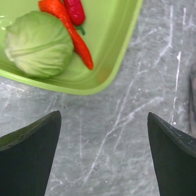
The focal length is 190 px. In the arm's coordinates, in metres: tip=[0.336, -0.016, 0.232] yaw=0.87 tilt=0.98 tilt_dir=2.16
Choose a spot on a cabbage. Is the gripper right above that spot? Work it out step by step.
Cabbage: pixel (38, 43)
Going straight down, the gripper lands at: (65, 107)
Offset right in the image ≈ -0.051 m
Offset up in the image ≈ 0.090 m
Image right, in the arm's axes = (cos(yaw), sin(yaw)) = (cos(0.87), sin(0.87)) = (0.645, 0.764)
Image up, in the arm's axes = (-sin(yaw), cos(yaw)) = (-0.764, 0.645)
Move = offset right × image right + offset up × image up = -0.051 × (0.645, 0.764) + 0.090 × (-0.764, 0.645) = (-0.102, 0.019) m
Target = tip + move = (0.336, -0.016) + (-0.102, 0.019) = (0.234, 0.003) m
Distance to move = √((-0.102)² + 0.019²) = 0.104 m
Lined up (within 0.02 m)? 0.104 ≥ 0.02, so no
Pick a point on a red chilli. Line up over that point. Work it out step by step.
Red chilli: pixel (73, 5)
Going straight down, the gripper lands at: (65, 107)
Offset right in the image ≈ 0.004 m
Offset up in the image ≈ 0.179 m
Image right, in the arm's axes = (cos(yaw), sin(yaw)) = (cos(0.87), sin(0.87)) = (0.645, 0.764)
Image up, in the arm's axes = (-sin(yaw), cos(yaw)) = (-0.764, 0.645)
Move = offset right × image right + offset up × image up = 0.004 × (0.645, 0.764) + 0.179 × (-0.764, 0.645) = (-0.134, 0.119) m
Target = tip + move = (0.336, -0.016) + (-0.134, 0.119) = (0.202, 0.103) m
Distance to move = √((-0.134)² + 0.119²) = 0.179 m
Lined up already (within 0.02 m)? 0.179 ≥ 0.02, so no
